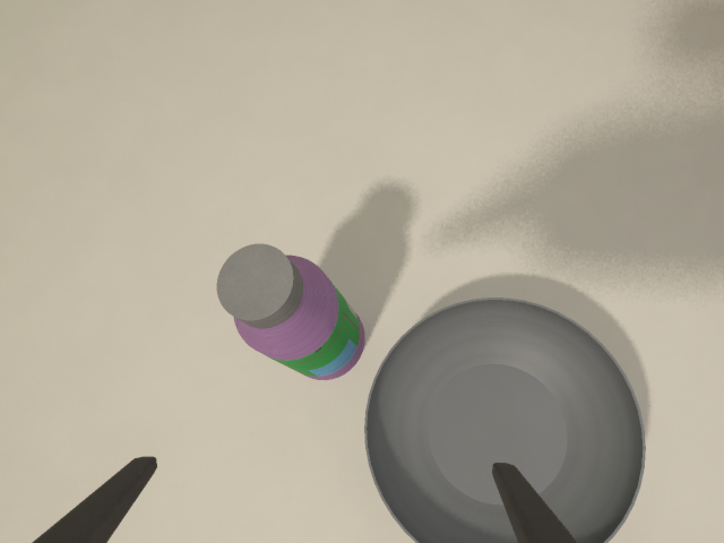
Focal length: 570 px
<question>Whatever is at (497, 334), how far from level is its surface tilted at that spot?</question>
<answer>roughly 32°</answer>
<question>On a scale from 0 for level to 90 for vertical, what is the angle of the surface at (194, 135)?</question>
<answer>roughly 0°</answer>
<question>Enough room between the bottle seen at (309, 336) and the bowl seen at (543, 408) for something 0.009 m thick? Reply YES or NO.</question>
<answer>YES</answer>
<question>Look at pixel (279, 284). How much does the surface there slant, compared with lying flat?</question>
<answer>roughly 0°</answer>
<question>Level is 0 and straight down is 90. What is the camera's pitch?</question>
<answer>roughly 69°</answer>
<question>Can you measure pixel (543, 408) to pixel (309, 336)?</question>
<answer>roughly 0.124 m</answer>
